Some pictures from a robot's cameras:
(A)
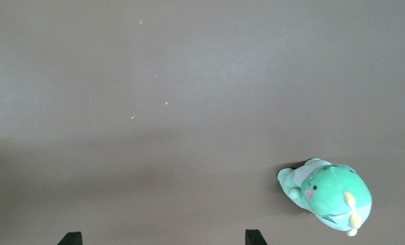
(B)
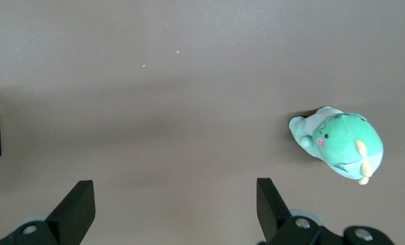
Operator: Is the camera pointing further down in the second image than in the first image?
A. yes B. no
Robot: A.
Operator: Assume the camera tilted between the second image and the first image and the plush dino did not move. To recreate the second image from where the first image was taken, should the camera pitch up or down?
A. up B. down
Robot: B.
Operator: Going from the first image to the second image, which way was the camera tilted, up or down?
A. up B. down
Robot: B.
